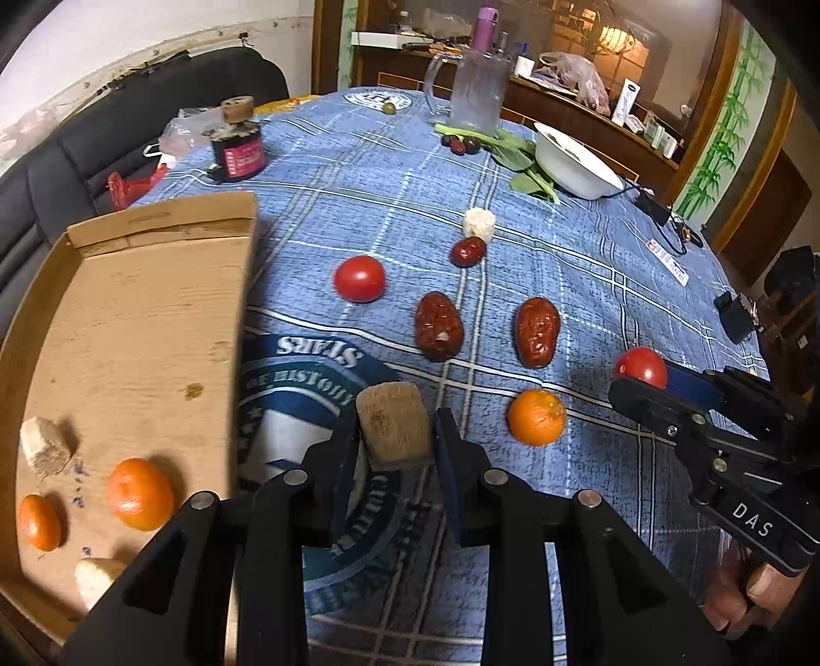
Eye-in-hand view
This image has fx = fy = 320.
Does the dark jar have to move farther from or closer to the camera to get to the cardboard box at (128,328)? closer
To be at the cardboard box at (128,328), must the white bowl at (574,164) go farther from the camera or closer to it? closer
Is the small date supposed to come closer to the camera or go farther from the camera to get to the tan root chunk at (393,424)? closer
